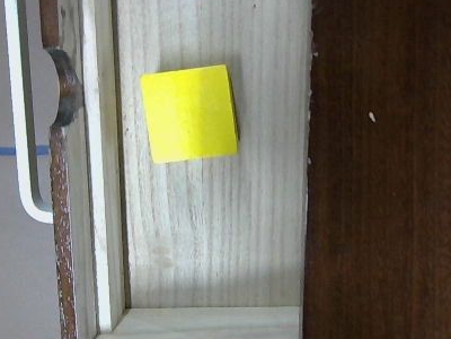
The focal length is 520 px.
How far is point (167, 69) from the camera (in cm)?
33.7
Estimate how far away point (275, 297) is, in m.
0.363
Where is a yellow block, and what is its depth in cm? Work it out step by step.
Pixel: (187, 102)
Opposite edges: (184, 70), (195, 157)
Size in pixels = sqrt((195 - 184)**2 + (157 - 70)**2) = 88 px
Physical size ~ 4.8 cm
Distance = focal length * physical size / size in pixels = 520 * 4.8 / 88 = 28.4 cm
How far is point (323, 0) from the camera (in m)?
0.249
